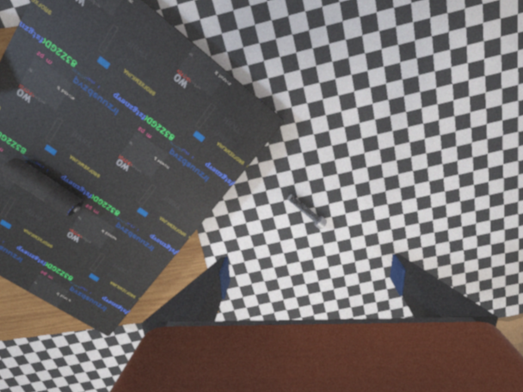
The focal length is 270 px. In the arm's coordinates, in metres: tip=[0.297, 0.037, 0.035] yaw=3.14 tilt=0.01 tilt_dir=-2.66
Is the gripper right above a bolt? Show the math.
Bolt: pixel (308, 212)
Going straight down, the gripper lands at: (301, 211)
Gap right in the picture ≈ 0.005 m
Gap up in the picture ≈ 0.001 m
Picture right, in the arm's axes = (cos(yaw), sin(yaw)) = (cos(3.14), sin(3.14)) = (-1.000, 0.002)
Picture up, in the arm's axes = (-sin(yaw), cos(yaw)) = (-0.002, -1.000)
Move = gap right × picture right + gap up × picture up = 0.005 × (-1.000, 0.002) + 0.001 × (-0.002, -1.000) = (-0.005, -0.001) m
Target = tip + move = (0.297, 0.037) + (-0.005, -0.001) = (0.292, 0.036) m
Distance to move = √((-0.005)² + (-0.001)²) = 0.005 m
Lined up (within 0.02 m)? 0.005 < 0.02, so yes
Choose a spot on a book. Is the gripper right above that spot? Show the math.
Book: pixel (106, 143)
Going straight down, the gripper lands at: (301, 211)
Gap right in the picture ≈ -0.139 m
Gap up in the picture ≈ 0.061 m
Picture right, in the arm's axes = (cos(yaw), sin(yaw)) = (cos(3.14), sin(3.14)) = (-1.000, 0.002)
Picture up, in the arm's axes = (-sin(yaw), cos(yaw)) = (-0.002, -1.000)
Move = gap right × picture right + gap up × picture up = -0.139 × (-1.000, 0.002) + 0.061 × (-0.002, -1.000) = (0.139, -0.061) m
Target = tip + move = (0.297, 0.037) + (0.139, -0.061) = (0.436, -0.024) m
Distance to move = √(0.139² + (-0.061)²) = 0.152 m
Lined up (within 0.02 m)? 0.152 ≥ 0.02, so no
